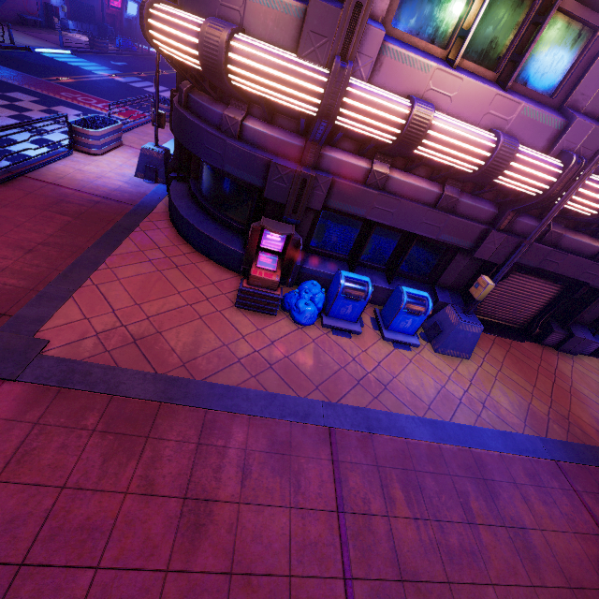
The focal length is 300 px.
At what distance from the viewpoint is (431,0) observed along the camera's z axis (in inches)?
210

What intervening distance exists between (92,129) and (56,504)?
11.7 metres

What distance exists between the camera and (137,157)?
38.6 ft

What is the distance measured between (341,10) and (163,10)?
3425mm

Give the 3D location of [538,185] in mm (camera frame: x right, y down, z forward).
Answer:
(4940, -2349, 6188)

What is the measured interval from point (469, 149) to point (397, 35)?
97.0 inches

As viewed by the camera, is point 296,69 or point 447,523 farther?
point 296,69

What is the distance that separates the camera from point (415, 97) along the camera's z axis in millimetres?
5301

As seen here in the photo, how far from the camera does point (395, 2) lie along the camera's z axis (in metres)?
5.22

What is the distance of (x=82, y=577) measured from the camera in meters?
3.06

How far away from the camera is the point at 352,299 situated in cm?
712

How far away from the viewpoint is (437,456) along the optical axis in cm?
545

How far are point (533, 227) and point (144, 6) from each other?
9.94 metres

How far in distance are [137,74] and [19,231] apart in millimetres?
28152

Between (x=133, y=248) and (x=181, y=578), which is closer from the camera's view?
(x=181, y=578)

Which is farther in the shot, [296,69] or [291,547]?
[296,69]

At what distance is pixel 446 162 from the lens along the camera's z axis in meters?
6.02

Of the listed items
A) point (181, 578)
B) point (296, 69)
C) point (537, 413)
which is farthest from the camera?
point (537, 413)

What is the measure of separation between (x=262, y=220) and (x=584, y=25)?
23.1 feet

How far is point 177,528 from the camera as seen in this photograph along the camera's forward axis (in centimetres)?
358

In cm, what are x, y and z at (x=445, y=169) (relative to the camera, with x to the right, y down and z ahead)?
(318, -281, 650)

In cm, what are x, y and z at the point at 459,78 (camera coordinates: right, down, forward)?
(291, -404, 547)

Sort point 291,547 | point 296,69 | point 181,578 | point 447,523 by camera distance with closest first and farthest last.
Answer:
point 181,578
point 291,547
point 447,523
point 296,69
